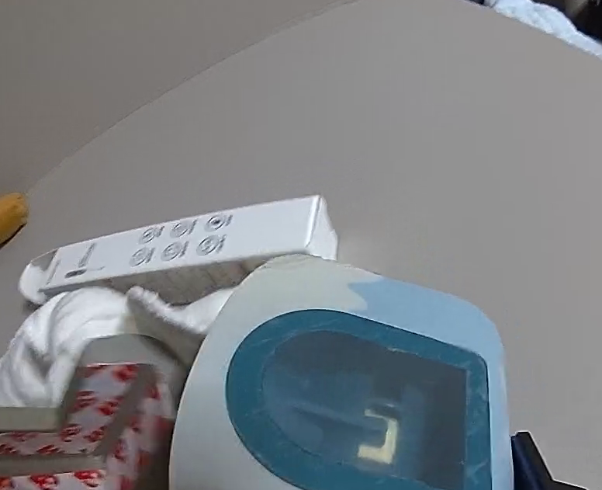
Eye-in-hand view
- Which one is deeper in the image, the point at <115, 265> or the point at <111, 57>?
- the point at <111, 57>
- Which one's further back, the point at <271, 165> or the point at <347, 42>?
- the point at <347, 42>
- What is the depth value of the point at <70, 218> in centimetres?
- 29.1 centimeters
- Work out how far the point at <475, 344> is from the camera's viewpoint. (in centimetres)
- 11.1 centimeters
